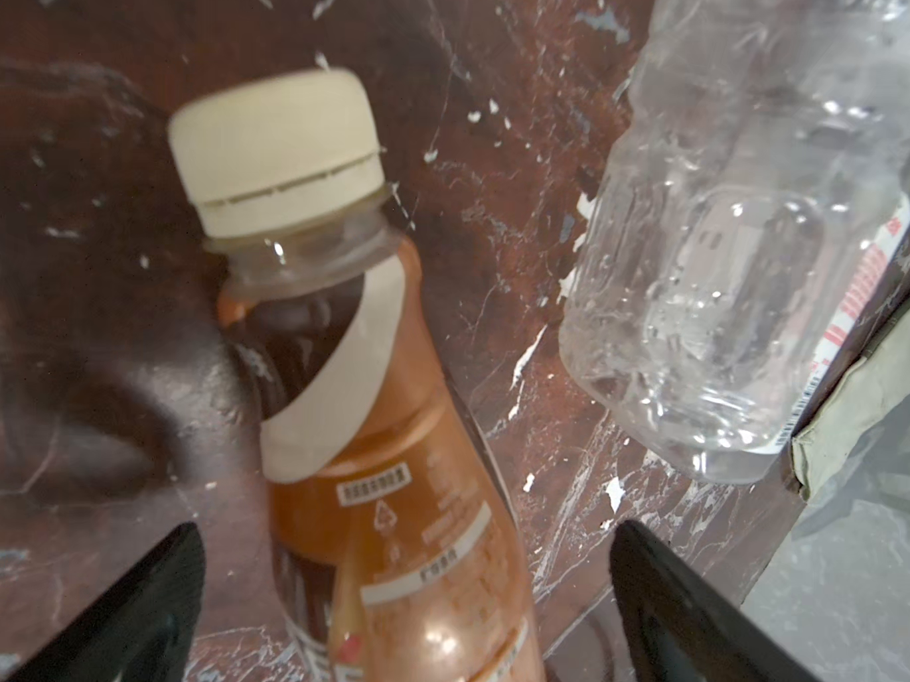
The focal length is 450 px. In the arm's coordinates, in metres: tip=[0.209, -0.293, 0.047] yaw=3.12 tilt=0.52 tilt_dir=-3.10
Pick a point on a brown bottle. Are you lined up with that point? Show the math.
Brown bottle: pixel (397, 552)
Where the gripper would land: (402, 548)
Error right in the picture: about -0.006 m
Error up in the picture: about 0.014 m
Picture right, in the arm's axes = (cos(yaw), sin(yaw)) = (cos(3.12), sin(3.12)) = (-1.000, 0.022)
Picture up, in the arm's axes = (-sin(yaw), cos(yaw)) = (-0.022, -1.000)
Move = error right * picture right + error up * picture up = -0.006 * (-1.000, 0.022) + 0.014 * (-0.022, -1.000) = (0.006, -0.014) m
Goal = tip + move = (0.209, -0.293) + (0.006, -0.014) = (0.215, -0.307) m
Length of the move = sqrt(0.006^2 + (-0.014)^2) = 0.015 m
Lined up (within 0.02 m)? 0.015 < 0.02, so yes
